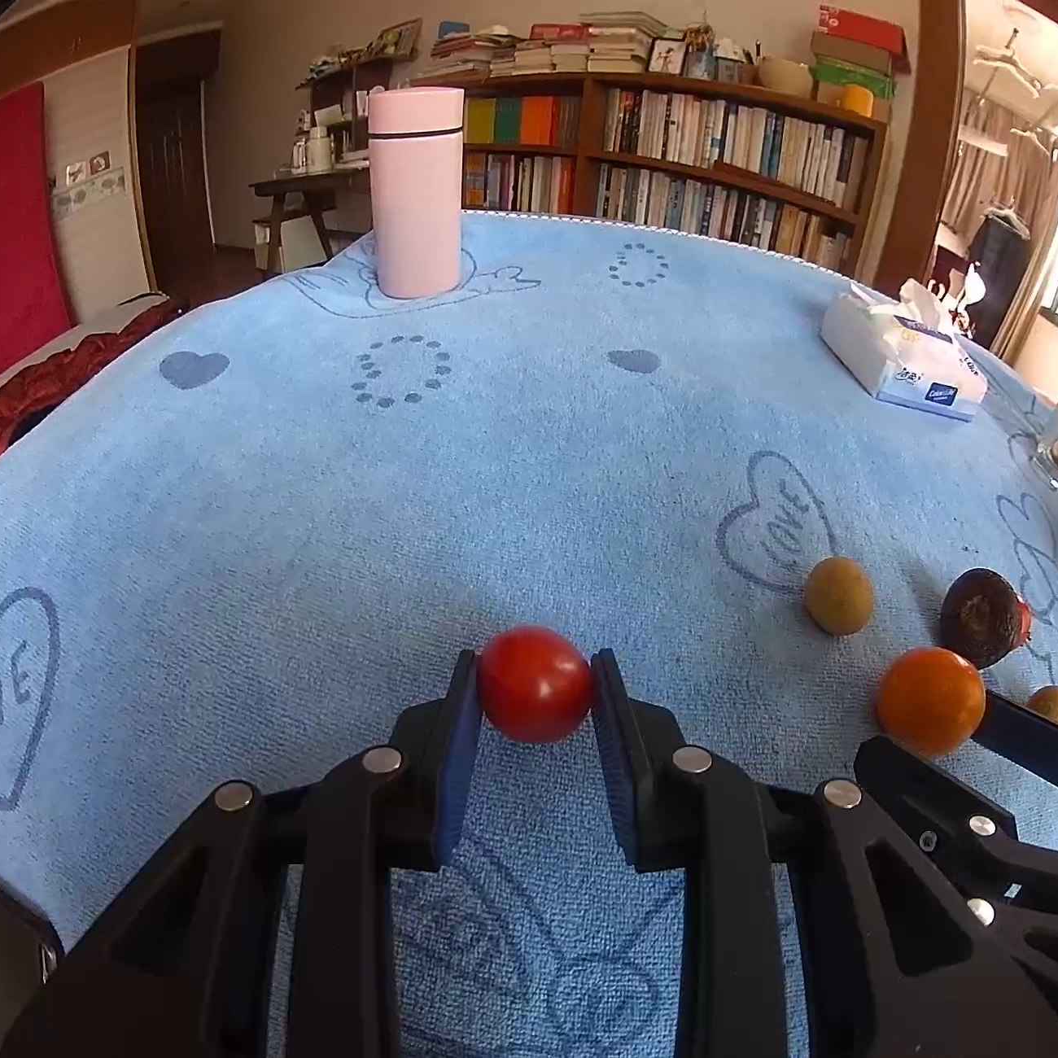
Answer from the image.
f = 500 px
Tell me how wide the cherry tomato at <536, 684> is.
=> Close to 2.6 centimeters.
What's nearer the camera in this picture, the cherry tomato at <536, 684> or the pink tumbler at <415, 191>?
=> The cherry tomato, I think.
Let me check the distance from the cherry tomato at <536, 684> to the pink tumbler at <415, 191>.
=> Around 31.7 centimeters.
